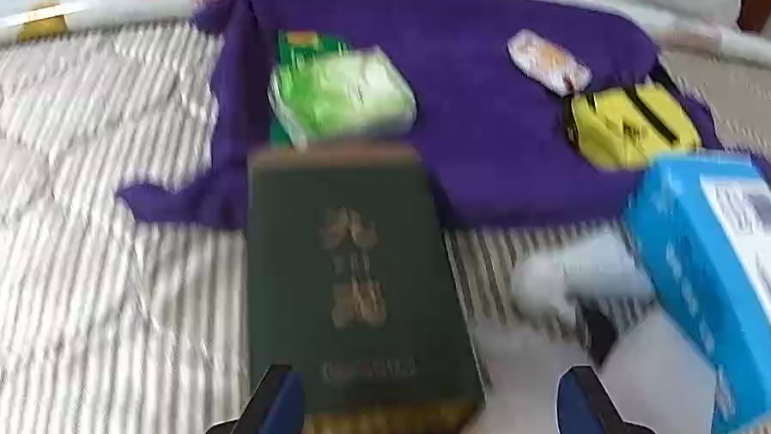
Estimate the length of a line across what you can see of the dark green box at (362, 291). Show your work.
Physical size ≈ 7.6 cm
Endpoints: (246, 309), (453, 278)
Size in the image = √((453 - 246)² + (309 - 278)²) = 209 px
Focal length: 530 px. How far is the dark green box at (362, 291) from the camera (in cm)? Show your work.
Depth = focal length × physical size / size in the image = 530 × 7.6 / 209 = 19.3 cm
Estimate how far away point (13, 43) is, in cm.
31.8
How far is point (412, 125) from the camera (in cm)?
32.8
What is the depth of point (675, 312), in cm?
27.0
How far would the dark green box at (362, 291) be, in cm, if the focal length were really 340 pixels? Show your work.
Depth = focal length × physical size / size in the image = 340 × 7.6 / 209 = 12.4 cm
